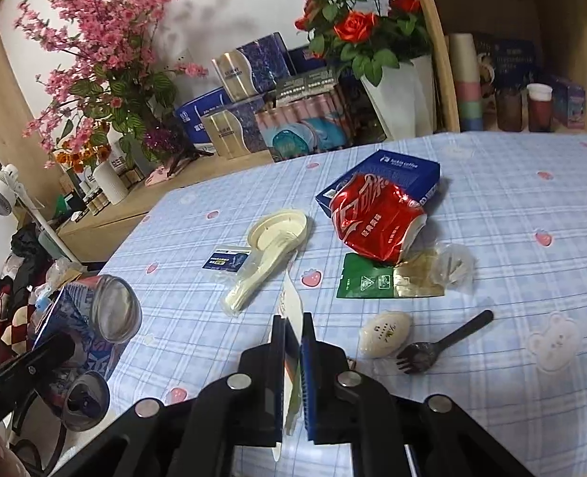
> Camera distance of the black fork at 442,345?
Depth: 9 inches.
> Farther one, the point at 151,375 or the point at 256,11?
The point at 256,11 is deeper.
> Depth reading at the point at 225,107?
Its depth is about 32 inches.
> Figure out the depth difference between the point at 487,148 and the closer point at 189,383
Something like 6 inches.
